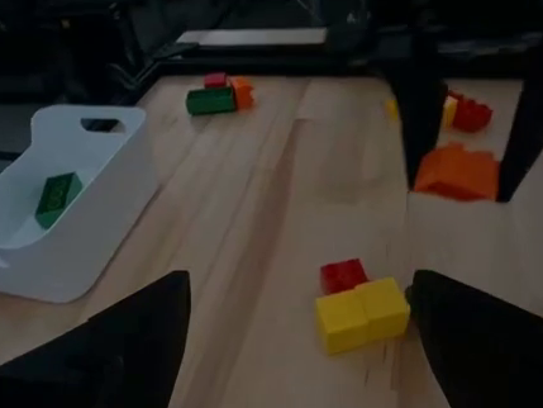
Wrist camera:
<question>the white tray at 95,210 or the green block at 57,197 closer to fingers</question>
<answer>white tray</answer>
